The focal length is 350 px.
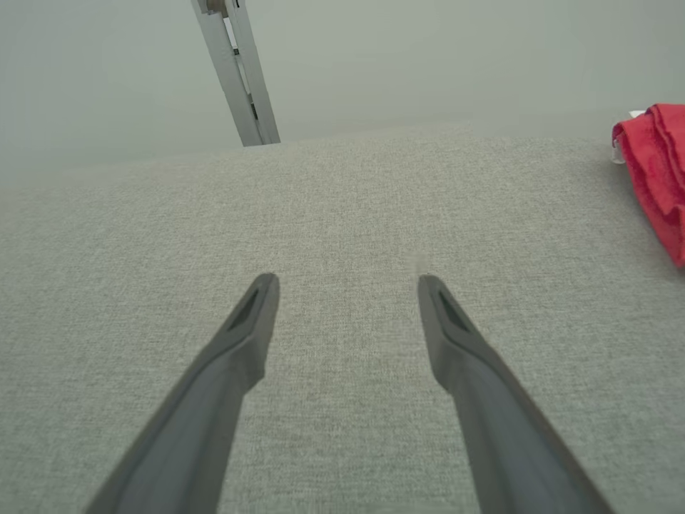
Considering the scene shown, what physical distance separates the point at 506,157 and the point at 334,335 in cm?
21.2

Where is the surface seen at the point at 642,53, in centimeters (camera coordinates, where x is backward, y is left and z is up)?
(-55.9, -49.3, 33.3)

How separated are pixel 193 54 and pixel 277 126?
18.0 cm

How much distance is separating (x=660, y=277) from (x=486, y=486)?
7.36 inches

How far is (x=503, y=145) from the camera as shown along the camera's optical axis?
0.302 metres

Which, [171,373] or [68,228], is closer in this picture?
[171,373]

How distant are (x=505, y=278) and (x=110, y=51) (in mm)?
710

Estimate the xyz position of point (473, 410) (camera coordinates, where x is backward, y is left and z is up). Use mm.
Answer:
(-71, -26, -31)

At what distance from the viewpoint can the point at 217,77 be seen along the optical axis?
60.3 cm

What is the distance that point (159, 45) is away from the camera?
0.566m

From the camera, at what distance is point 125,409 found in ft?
0.532

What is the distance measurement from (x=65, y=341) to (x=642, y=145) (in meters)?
0.367

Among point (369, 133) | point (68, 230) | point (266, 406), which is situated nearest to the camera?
point (266, 406)

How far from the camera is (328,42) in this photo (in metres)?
0.563

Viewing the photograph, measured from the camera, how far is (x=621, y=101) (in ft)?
1.993

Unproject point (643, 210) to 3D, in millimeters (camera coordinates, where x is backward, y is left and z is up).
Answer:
(-212, -184, 29)

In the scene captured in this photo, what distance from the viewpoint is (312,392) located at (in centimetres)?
15.7

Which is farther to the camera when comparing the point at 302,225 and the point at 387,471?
the point at 302,225

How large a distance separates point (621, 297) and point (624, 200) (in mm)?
91

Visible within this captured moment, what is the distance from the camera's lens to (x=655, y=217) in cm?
20.0

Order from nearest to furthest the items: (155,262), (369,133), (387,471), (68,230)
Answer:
1. (387,471)
2. (155,262)
3. (68,230)
4. (369,133)

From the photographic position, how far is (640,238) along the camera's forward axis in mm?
203

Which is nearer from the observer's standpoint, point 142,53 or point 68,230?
point 68,230
